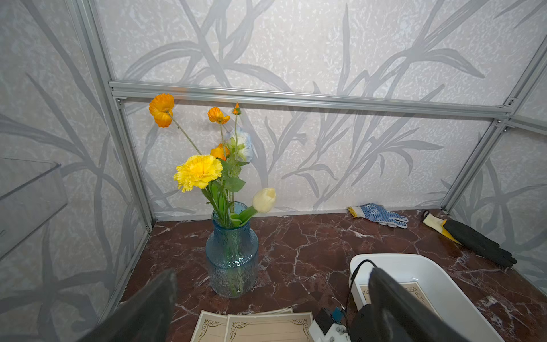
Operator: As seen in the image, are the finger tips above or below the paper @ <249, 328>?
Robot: above
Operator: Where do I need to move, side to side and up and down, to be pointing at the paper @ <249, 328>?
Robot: 4.8 centimetres to the left / 37.7 centimetres down
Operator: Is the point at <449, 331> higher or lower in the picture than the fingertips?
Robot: lower
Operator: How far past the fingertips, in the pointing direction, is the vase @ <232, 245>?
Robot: 22.8 centimetres
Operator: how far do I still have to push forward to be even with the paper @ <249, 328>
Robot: 15.8 centimetres
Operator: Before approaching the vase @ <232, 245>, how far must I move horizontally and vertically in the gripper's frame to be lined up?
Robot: 8.3 centimetres to the left / 22.3 centimetres down
